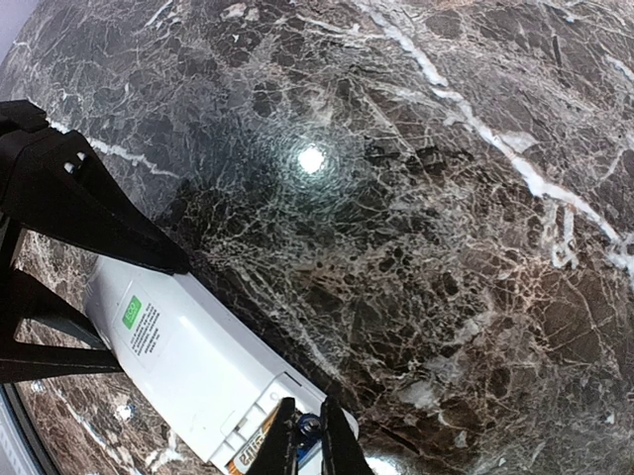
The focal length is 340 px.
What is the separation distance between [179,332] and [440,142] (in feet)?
0.390

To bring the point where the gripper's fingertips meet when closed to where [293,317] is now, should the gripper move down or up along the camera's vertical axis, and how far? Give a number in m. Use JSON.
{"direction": "up", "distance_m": 0.023}

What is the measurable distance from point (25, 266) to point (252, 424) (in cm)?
22.9

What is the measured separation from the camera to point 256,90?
14.2cm

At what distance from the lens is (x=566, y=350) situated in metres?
0.088

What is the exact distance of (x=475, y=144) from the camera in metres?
0.107

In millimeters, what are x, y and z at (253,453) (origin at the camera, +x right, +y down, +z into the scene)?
(-20, 79, 106)

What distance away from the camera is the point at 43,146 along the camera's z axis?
0.261 feet

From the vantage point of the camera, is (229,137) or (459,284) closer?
(459,284)

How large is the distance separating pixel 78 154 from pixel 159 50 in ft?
0.348

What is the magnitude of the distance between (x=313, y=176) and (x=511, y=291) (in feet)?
0.271

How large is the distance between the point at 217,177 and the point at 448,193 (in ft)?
0.309

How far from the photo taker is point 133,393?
0.485 ft

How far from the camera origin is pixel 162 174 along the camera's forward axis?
0.508 feet

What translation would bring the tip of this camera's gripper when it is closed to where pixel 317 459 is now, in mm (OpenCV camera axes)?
(3, 24, 6)

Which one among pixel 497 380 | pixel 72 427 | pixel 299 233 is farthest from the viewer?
pixel 72 427

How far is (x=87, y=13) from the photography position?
0.756 ft

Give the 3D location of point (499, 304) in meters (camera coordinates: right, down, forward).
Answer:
(0.064, 0.022, 0.099)

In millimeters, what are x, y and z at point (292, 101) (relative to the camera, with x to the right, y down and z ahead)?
(-6, -57, 134)

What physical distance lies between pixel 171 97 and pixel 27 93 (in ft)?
0.849

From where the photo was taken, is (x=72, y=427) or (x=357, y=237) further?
(x=72, y=427)

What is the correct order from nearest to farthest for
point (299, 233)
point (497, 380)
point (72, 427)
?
point (497, 380)
point (299, 233)
point (72, 427)

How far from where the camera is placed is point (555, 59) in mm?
98

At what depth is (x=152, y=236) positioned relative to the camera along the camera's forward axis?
120 millimetres

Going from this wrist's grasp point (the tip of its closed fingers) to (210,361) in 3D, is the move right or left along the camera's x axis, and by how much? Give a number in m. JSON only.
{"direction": "left", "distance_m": 0.035}

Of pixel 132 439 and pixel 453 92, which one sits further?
pixel 132 439

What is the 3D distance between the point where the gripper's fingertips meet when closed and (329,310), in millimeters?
37
